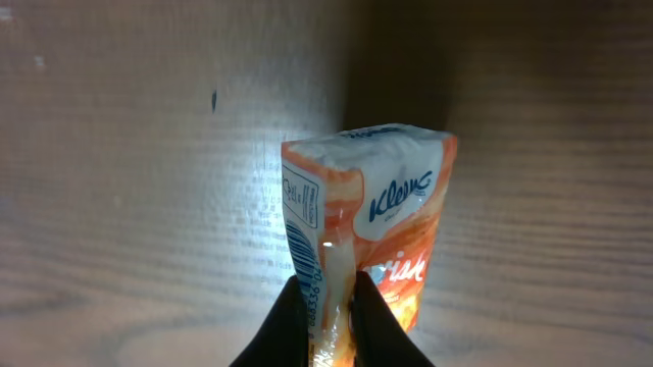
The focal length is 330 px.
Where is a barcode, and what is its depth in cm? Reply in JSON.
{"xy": [300, 248], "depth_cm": 7.9}
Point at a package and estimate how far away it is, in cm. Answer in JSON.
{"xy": [365, 174], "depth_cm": 7.5}
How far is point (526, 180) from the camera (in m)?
0.115
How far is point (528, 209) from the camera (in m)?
0.118
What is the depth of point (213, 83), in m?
0.116
